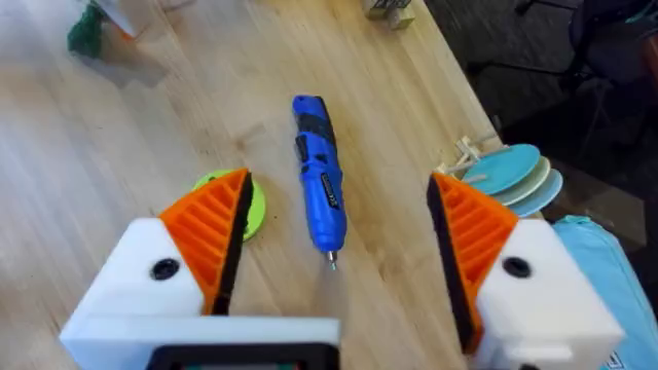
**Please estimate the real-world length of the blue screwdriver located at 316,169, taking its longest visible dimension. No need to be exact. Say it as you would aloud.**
eight inches

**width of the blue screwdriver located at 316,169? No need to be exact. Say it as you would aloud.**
two inches

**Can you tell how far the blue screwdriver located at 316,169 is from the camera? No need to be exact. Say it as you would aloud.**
eighteen inches

